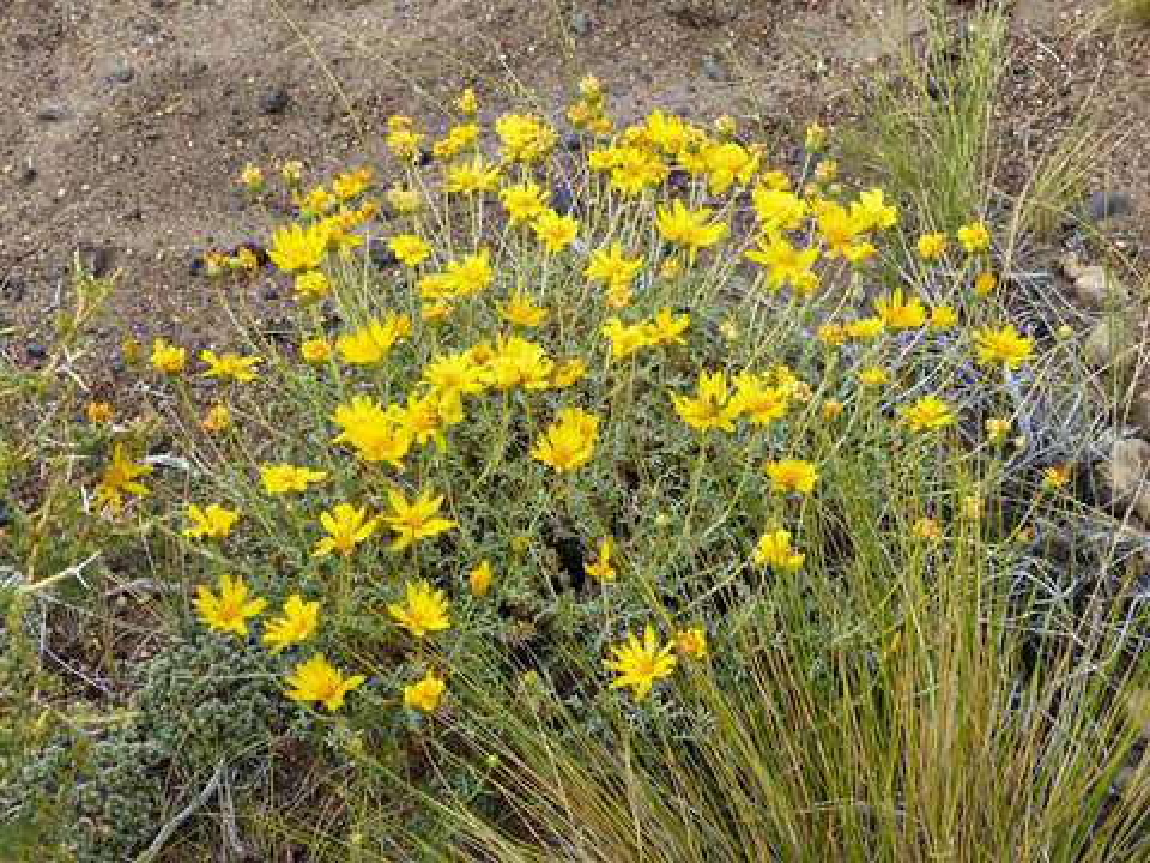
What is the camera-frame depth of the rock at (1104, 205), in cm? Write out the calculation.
Opposite edges: (1082, 211), (1133, 199)
True span across the line of sight ~ 12.5 cm
Apparent span = sqrt((1133 - 1082)**2 + (211 - 199)**2) = 52 px
Focal length ~ 1450 px
Distance from the camera = focal length * true span / apparent span = 1450 * 12.5 / 52 = 348.6 cm
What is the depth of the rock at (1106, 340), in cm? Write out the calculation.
Opposite edges: (1082, 345), (1136, 345)
True span across the line of sight ~ 11.3 cm
Apparent span = 1136 - 1082 = 54 px
Distance from the camera = focal length * true span / apparent span = 1450 * 11.3 / 54 = 303.4 cm
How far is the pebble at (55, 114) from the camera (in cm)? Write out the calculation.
Opposite edges: (36, 113), (70, 113)
True span across the line of sight ~ 9.1 cm
Apparent span = 70 - 36 = 34 px
Distance from the camera = focal length * true span / apparent span = 1450 * 9.1 / 34 = 388.1 cm
